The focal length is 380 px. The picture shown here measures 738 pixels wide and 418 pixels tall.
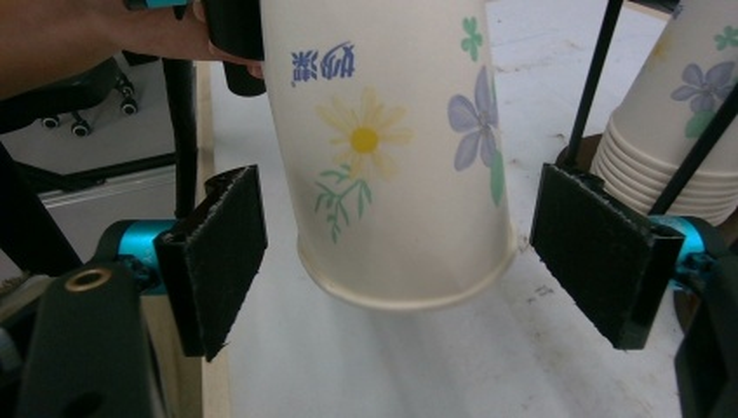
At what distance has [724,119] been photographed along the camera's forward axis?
152 millimetres

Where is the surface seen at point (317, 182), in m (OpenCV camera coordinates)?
(-0.013, -0.007, 0.099)

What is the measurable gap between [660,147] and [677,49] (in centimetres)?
4.4

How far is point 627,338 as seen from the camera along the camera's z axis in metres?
0.08

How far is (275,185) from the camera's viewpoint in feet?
0.91

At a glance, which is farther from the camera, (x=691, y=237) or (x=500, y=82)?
(x=500, y=82)

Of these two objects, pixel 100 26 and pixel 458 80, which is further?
pixel 100 26

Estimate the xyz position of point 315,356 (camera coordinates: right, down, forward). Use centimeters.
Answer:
(-2.5, 7.1, 18.2)

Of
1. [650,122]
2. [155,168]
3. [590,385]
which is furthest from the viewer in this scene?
[155,168]

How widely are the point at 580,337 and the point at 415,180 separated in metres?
0.14

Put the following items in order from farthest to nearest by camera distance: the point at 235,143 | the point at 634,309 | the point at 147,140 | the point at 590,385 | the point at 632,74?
the point at 147,140 > the point at 632,74 > the point at 235,143 > the point at 590,385 > the point at 634,309

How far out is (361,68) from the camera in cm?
7.1

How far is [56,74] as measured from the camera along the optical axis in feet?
0.77

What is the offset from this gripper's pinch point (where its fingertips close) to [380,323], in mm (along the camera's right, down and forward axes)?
(-3, 51, 79)

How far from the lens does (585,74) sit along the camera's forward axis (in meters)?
0.35

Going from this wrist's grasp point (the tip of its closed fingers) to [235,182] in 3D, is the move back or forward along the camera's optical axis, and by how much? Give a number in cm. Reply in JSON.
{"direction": "back", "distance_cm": 1.8}

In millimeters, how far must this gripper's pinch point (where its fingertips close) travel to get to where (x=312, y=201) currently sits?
27

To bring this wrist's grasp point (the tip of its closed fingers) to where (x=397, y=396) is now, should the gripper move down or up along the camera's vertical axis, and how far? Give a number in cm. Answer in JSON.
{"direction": "down", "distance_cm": 7.6}

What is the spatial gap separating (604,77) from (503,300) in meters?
0.27

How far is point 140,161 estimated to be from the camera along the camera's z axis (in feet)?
4.71

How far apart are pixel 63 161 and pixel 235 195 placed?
185.6 cm

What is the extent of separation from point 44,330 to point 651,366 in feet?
0.69

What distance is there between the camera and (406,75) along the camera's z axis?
70mm

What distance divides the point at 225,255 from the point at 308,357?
0.12 m

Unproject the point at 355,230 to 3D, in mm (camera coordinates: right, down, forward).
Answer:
(-3, 6, 100)

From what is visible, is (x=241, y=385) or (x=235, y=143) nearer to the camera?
(x=241, y=385)

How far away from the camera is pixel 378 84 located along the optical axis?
0.234 ft
